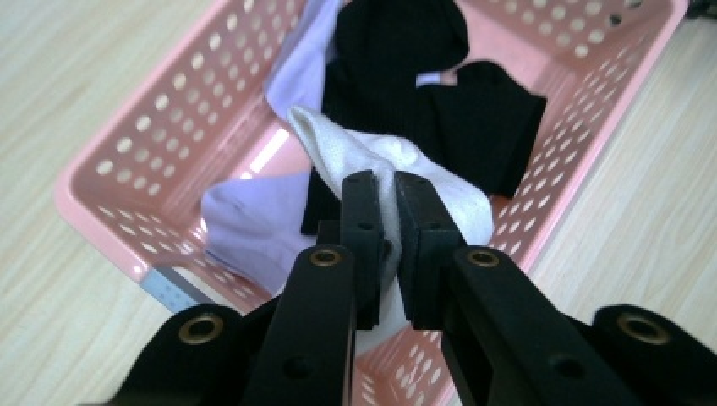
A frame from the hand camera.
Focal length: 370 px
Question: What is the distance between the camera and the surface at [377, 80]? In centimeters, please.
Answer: 24.4

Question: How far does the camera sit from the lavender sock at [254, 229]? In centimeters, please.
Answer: 24.8

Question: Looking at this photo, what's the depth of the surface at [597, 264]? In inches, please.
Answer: 10.2

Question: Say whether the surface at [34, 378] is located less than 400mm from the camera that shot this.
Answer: yes

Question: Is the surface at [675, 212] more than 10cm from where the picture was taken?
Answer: yes

